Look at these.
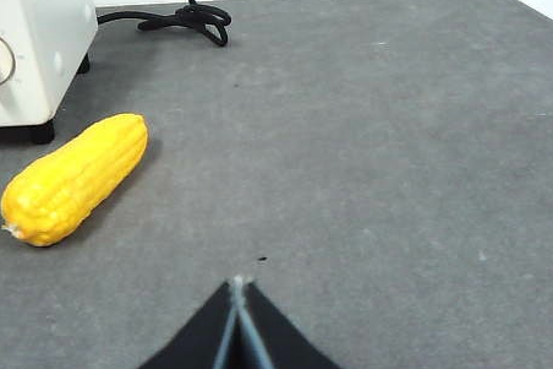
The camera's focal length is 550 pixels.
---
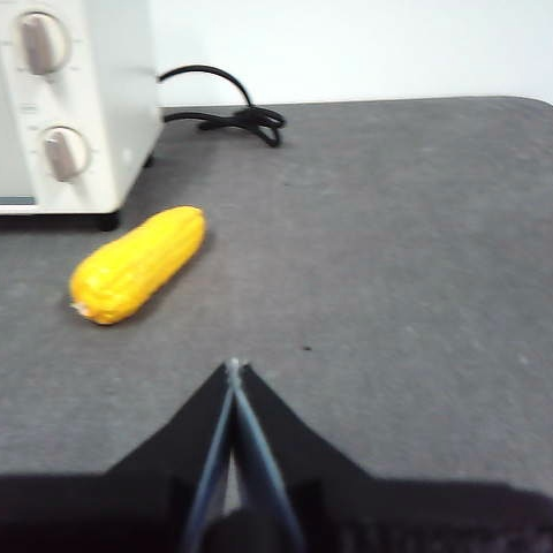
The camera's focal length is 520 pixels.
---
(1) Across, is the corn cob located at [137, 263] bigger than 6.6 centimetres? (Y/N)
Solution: N
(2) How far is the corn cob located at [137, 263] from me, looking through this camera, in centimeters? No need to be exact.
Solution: 33
